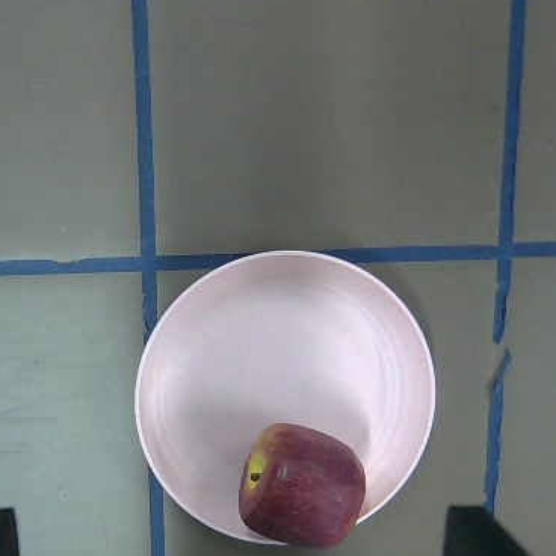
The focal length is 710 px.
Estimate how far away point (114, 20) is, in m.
0.444
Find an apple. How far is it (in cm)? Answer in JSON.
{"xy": [302, 484], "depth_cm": 41.6}
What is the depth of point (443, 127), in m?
0.460
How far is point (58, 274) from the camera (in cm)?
47.1
